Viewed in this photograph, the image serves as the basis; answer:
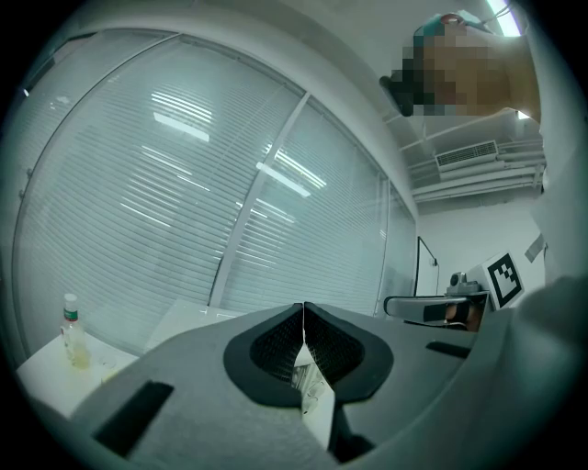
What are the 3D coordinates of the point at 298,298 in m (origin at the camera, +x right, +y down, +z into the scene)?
(0.000, 0.284, 0.579)

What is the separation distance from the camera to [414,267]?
160.8 cm

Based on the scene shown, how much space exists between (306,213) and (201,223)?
0.43 m

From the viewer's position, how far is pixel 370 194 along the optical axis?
993 millimetres

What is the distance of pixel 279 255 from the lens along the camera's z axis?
0.55 meters

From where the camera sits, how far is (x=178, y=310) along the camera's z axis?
12.32 inches

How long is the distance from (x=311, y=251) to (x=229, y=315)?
424 millimetres

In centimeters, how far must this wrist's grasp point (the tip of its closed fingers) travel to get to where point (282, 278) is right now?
46.0

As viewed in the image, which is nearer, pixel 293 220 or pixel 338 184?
pixel 293 220

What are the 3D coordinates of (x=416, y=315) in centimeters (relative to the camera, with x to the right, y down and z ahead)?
(15.4, 10.5, 13.1)

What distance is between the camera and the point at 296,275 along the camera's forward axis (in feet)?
1.92

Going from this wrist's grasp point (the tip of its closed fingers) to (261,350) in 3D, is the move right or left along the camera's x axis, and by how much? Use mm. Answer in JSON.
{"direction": "left", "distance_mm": 27}

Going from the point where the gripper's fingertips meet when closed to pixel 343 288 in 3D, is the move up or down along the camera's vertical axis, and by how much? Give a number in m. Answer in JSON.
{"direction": "down", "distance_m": 0.256}

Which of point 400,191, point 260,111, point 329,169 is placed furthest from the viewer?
point 400,191

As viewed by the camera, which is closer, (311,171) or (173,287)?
(173,287)

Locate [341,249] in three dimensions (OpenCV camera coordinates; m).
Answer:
(0.240, 0.081, 0.747)

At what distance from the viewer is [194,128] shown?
1.246 ft

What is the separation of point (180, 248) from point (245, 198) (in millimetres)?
280

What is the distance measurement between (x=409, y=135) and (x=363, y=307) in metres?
2.60

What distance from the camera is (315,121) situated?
73.9 cm

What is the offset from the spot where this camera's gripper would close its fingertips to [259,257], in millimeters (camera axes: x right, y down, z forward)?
(-152, 32, 393)

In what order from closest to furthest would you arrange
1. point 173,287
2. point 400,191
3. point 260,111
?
point 173,287 < point 260,111 < point 400,191

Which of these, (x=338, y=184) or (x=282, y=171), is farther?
(x=338, y=184)

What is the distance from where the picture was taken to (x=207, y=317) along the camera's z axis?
1.130 ft

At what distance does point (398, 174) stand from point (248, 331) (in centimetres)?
211.1

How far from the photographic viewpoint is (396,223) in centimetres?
124.5

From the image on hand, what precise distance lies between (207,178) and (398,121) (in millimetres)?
2636
